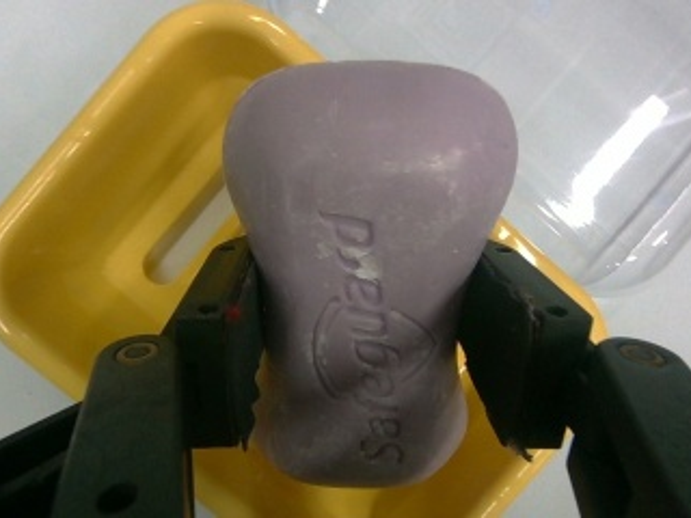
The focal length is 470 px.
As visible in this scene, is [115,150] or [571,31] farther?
[571,31]

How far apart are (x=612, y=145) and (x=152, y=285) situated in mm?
140

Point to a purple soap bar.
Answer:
[368, 260]

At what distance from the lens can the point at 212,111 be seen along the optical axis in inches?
4.70

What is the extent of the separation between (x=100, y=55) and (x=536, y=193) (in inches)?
5.25

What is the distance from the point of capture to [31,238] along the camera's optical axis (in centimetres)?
10.1

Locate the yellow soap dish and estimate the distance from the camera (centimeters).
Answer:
(63, 236), 10.9 centimeters

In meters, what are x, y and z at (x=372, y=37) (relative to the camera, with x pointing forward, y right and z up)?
(0.136, 0.008, 0.064)

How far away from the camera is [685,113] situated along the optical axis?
146 millimetres

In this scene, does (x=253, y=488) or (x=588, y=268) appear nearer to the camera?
(x=253, y=488)

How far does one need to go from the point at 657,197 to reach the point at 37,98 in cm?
18.5

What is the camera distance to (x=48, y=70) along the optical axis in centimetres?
12.9

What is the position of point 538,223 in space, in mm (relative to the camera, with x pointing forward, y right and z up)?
(143, 57, 11)

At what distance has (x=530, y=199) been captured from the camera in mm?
142

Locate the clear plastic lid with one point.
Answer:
(605, 130)

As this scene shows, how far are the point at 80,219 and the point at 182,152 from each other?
0.099ft

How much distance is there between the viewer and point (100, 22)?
12.9 cm

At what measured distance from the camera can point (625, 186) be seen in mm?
145

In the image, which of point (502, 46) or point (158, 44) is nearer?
point (158, 44)

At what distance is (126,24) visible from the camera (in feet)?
0.427
